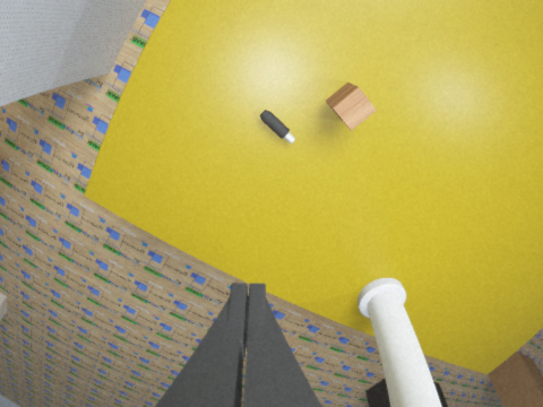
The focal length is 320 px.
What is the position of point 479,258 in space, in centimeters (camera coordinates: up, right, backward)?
(-10.6, 39.9, -51.5)

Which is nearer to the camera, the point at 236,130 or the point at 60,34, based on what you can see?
the point at 236,130

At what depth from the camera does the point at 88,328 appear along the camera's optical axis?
1.58 m

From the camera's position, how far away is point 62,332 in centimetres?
162.1

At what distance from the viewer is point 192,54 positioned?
35.9cm

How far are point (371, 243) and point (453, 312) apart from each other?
30.5 centimetres

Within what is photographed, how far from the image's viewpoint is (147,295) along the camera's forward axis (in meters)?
1.42

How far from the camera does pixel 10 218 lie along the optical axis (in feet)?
4.01

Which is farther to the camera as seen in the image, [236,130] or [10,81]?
[10,81]

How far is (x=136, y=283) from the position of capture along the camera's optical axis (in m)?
1.39

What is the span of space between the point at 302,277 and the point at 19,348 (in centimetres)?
263.1

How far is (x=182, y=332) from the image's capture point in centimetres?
155.2

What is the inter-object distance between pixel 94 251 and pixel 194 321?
0.60m

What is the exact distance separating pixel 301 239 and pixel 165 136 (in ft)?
0.83

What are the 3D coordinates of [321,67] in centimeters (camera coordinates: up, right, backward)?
(17.0, 6.2, -36.8)

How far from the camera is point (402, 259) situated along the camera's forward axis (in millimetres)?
509

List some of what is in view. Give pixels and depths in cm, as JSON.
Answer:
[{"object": "plug", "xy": [276, 126], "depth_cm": 38.8}, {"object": "block", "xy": [351, 105], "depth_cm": 33.9}]

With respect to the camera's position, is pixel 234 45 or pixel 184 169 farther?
pixel 184 169
